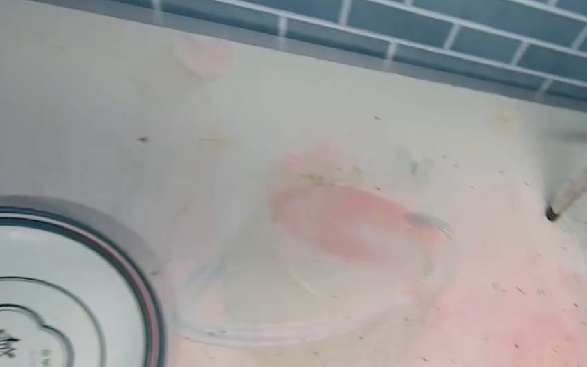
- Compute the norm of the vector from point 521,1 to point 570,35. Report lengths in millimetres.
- About 82 millimetres apart.
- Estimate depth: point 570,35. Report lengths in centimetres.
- Somewhere near 53.2 centimetres.
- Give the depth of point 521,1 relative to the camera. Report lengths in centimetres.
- Roughly 51.0 centimetres from the viewpoint.
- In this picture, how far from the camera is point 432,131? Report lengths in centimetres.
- Approximately 52.0 centimetres.
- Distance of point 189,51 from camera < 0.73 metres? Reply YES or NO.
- YES
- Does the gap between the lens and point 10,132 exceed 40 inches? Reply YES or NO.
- NO
